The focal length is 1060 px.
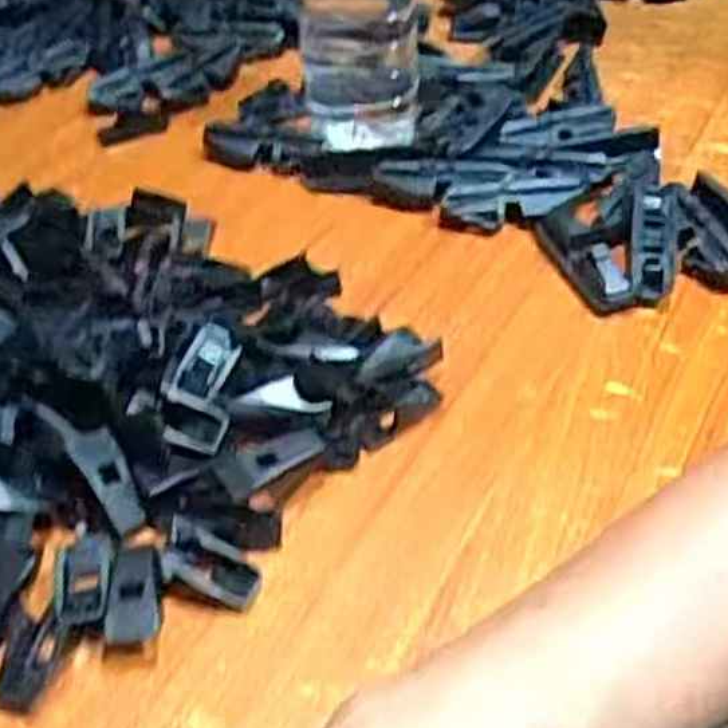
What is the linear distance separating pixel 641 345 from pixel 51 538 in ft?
0.857

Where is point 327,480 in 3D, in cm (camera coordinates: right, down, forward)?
(-1.4, 4.6, 42.3)

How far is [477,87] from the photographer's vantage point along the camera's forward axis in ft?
2.042

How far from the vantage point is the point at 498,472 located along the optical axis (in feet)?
1.386

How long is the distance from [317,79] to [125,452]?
259 mm

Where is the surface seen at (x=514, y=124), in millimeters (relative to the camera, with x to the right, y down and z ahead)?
(86, -137, 593)

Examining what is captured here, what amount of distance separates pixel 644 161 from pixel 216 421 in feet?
0.952

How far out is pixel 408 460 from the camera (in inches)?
16.93

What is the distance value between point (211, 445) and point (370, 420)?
6.6 cm

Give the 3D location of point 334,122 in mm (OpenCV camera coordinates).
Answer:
(-17, -138, 596)

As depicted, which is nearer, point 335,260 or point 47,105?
point 335,260

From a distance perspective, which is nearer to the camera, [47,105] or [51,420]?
[51,420]

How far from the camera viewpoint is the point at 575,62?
0.657 metres

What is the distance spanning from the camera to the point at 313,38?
557 millimetres

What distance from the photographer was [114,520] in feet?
1.334

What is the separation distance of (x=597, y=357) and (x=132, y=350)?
20.1 cm

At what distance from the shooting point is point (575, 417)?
17.44 inches

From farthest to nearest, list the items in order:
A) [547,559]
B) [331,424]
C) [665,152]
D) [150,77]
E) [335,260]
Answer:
[150,77] > [665,152] > [335,260] > [331,424] > [547,559]

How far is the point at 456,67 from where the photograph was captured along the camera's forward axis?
639 mm

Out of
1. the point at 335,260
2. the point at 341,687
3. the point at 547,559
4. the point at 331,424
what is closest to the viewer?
the point at 341,687

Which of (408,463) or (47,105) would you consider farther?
(47,105)

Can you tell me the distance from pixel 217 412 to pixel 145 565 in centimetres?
6.7

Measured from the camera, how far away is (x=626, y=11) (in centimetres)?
72.4
